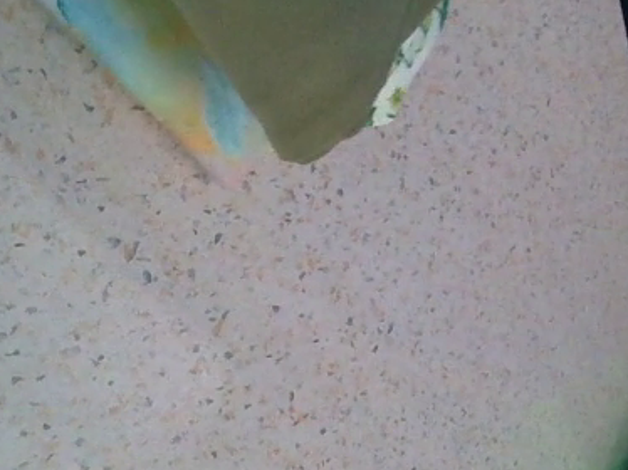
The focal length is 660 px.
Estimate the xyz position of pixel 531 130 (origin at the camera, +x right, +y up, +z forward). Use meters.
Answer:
(0.115, 0.055, 0.339)

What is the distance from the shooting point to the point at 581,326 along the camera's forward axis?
42.2cm

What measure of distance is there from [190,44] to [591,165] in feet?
1.007

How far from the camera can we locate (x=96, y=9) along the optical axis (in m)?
0.157

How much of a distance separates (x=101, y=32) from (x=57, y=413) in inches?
3.92

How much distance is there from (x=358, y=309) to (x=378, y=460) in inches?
2.93

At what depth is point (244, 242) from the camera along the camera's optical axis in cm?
21.8

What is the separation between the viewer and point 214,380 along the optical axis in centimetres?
21.7

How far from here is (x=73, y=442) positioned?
186 millimetres

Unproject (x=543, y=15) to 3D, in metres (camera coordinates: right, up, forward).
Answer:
(0.118, 0.112, 0.331)

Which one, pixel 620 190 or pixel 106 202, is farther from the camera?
pixel 620 190

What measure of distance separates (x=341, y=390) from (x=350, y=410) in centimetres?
1.1

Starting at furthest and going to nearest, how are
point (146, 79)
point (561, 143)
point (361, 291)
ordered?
point (561, 143) > point (361, 291) > point (146, 79)

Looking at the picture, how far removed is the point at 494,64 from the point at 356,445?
18.6 centimetres

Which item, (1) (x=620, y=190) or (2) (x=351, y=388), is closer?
(2) (x=351, y=388)

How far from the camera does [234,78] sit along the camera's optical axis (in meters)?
0.138

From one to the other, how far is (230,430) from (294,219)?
76 mm

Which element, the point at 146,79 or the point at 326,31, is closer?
the point at 326,31

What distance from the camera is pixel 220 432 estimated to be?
0.726ft

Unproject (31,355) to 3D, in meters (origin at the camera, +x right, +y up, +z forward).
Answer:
(-0.072, -0.031, 0.175)

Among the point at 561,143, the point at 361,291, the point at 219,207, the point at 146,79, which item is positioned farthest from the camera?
the point at 561,143

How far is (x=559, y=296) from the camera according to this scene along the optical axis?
1.285 feet

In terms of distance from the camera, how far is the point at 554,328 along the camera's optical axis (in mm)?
392
